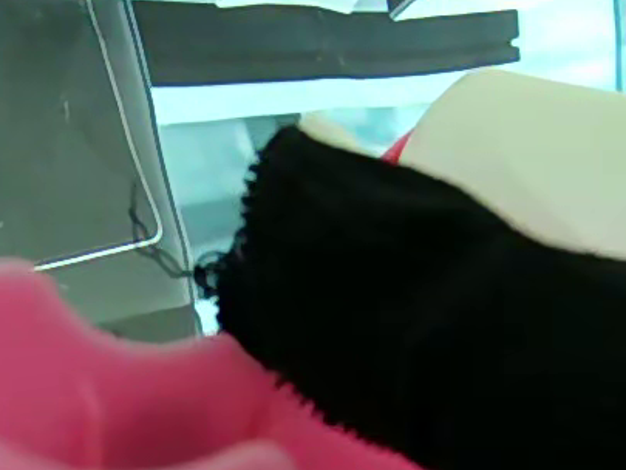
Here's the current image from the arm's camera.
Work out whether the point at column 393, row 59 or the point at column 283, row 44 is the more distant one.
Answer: the point at column 393, row 59
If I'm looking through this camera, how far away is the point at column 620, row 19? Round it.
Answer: 99 cm
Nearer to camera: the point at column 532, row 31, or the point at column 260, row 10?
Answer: the point at column 260, row 10
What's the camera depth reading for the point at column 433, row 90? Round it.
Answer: 89 cm
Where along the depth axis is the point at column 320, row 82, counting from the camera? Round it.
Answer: 76 cm
